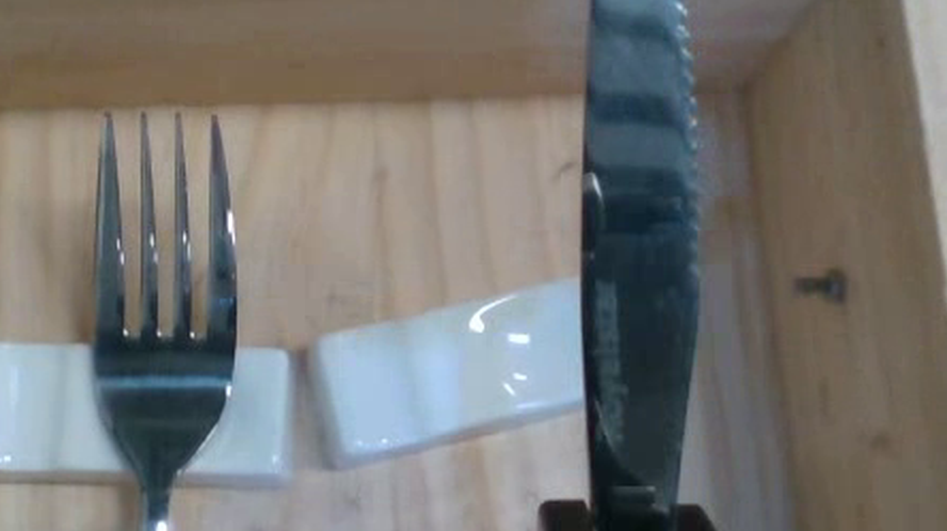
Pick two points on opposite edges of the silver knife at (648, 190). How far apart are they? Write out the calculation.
True size ≈ 1.4 cm
Edge pixels: (585, 190), (696, 190)
Size in pixels = 696 - 585 = 111 px
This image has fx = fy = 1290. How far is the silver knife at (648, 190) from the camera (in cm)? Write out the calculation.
Distance = focal length · true size / size in pixels = 1290 · 1.4 / 111 = 16.3 cm
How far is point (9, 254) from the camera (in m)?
0.320
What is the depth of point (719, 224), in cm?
33.5
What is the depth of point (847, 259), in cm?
28.7
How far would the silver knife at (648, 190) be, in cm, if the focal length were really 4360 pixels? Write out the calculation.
Distance = focal length · true size / size in pixels = 4360 · 1.4 / 111 = 55.0 cm
